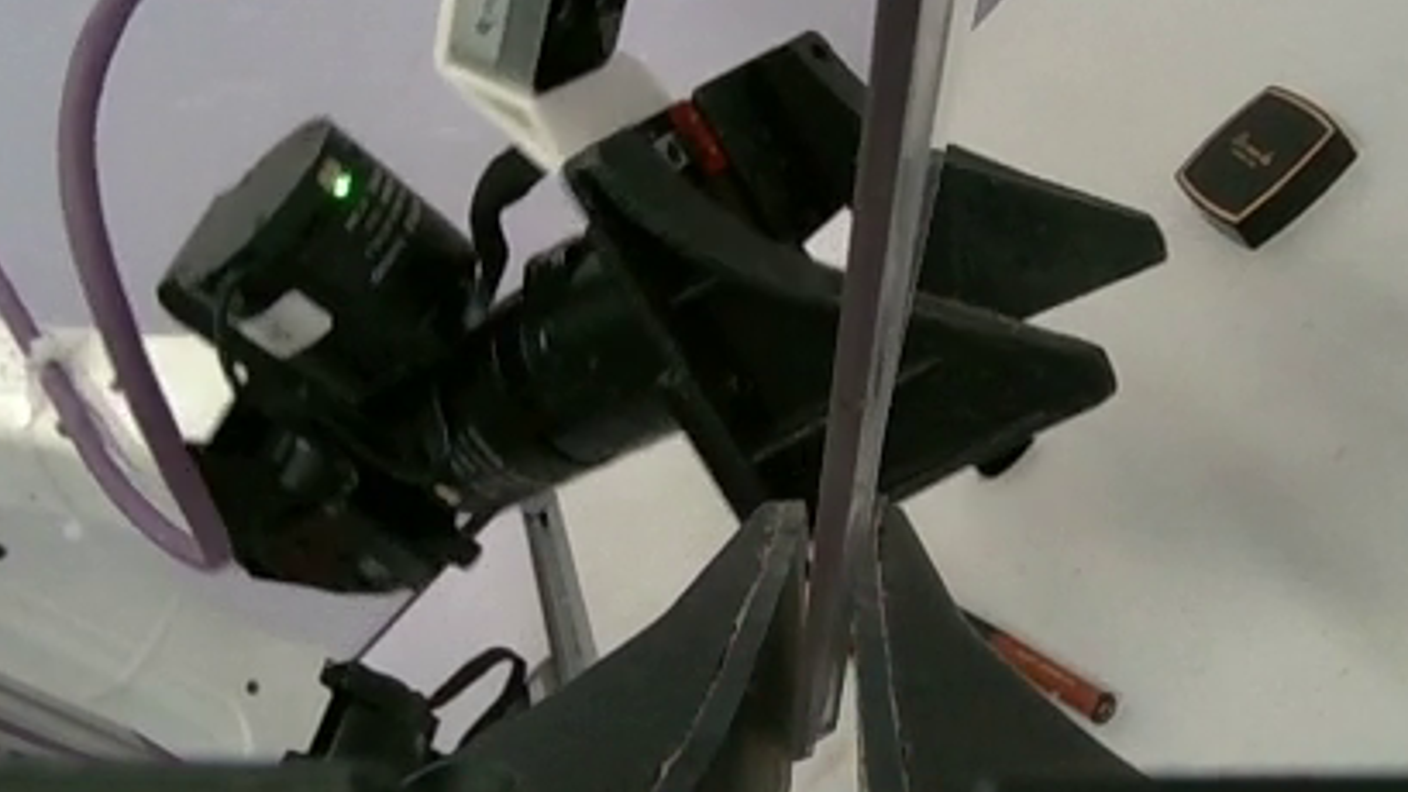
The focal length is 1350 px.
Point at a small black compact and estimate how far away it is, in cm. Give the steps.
Pixel: (1268, 163)
Edge pixels: (1211, 220), (1321, 110)
Span in pixels = √((1321 - 1211)² + (220 - 110)²) = 156 px
Actual span ≈ 6.7 cm
Depth = focal length × actual span / span in pixels = 1350 × 6.7 / 156 = 58.0 cm
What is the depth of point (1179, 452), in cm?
56.1
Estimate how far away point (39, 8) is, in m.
0.739
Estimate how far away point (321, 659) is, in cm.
64.5
